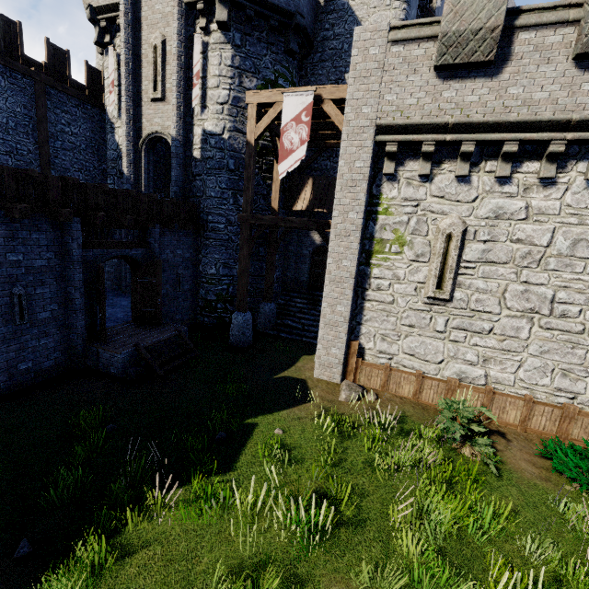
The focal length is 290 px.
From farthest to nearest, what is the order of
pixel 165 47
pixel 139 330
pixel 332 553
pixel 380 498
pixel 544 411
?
pixel 165 47, pixel 139 330, pixel 544 411, pixel 380 498, pixel 332 553

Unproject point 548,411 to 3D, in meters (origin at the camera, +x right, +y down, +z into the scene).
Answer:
(7.34, 3.38, 8.49)

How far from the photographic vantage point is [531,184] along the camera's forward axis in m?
7.96

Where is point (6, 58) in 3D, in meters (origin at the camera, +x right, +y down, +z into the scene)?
(-11.63, -9.54, 11.91)

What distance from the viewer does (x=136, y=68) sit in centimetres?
1391

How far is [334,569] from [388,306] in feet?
22.8

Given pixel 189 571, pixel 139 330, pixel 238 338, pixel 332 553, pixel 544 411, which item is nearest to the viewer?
pixel 189 571

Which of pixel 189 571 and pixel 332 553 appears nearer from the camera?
pixel 189 571

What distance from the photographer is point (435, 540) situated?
16.8ft

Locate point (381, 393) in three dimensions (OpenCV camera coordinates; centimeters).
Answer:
(291, 331, 985)

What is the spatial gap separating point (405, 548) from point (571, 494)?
4.76 meters

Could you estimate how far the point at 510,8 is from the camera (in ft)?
23.6

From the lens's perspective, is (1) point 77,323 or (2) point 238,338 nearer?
(1) point 77,323

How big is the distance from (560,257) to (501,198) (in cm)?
223

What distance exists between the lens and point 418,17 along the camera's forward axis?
17422 millimetres

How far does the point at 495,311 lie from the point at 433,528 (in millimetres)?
6108

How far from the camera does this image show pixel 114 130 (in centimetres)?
1498

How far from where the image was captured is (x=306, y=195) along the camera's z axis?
15.4m

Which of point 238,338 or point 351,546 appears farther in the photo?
point 238,338

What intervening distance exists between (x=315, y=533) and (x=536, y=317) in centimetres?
815

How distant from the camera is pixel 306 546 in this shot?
4.75 metres

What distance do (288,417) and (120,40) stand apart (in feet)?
59.7

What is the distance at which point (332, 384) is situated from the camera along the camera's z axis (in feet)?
33.2
